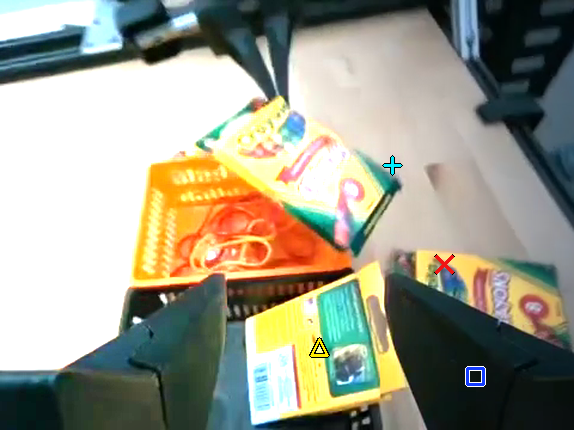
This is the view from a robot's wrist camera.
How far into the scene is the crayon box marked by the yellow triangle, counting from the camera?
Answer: About 0.233 m
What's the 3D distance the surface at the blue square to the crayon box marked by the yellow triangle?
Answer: About 0.172 m
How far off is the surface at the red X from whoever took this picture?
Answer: About 0.301 m
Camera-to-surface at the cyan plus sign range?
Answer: About 0.371 m
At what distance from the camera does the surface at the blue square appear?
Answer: About 0.069 m
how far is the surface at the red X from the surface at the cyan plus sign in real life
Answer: About 0.112 m
